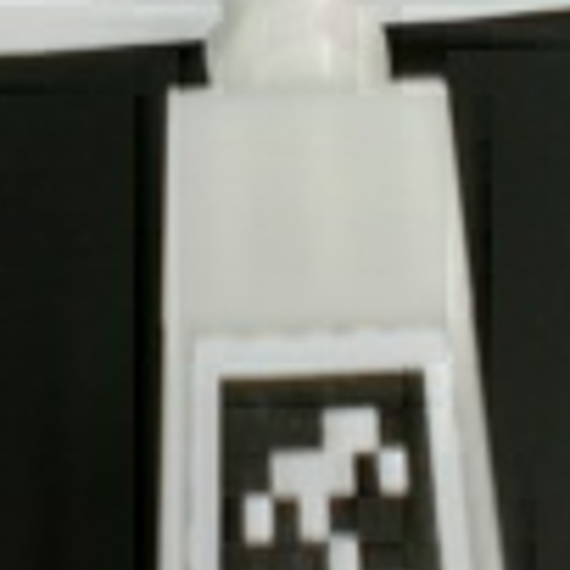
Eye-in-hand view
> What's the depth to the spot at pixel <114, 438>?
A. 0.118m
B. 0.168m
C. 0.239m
A
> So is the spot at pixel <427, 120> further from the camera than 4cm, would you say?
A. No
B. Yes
B
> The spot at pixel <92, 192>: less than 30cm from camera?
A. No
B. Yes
B
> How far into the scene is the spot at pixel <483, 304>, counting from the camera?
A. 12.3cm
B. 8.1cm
A
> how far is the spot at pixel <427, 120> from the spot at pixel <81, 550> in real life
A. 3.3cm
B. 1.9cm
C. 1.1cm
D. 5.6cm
D
